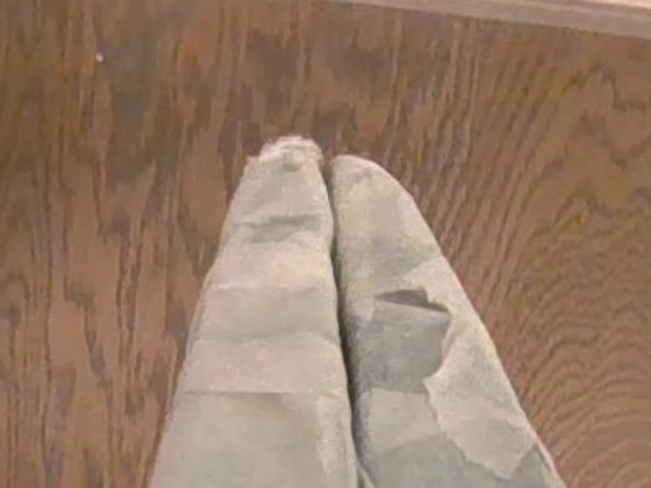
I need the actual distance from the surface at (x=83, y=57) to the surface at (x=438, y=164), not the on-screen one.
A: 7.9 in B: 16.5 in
A
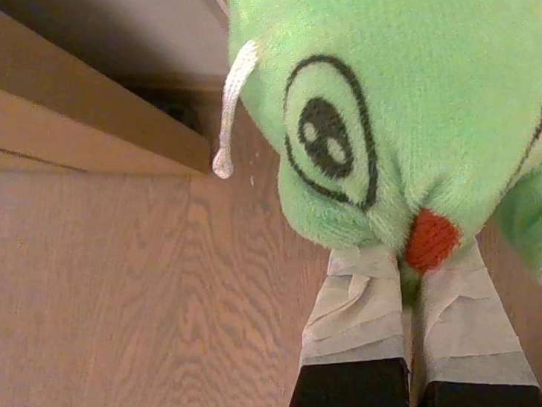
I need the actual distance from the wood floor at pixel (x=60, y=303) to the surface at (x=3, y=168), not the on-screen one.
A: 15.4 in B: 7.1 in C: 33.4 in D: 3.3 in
B
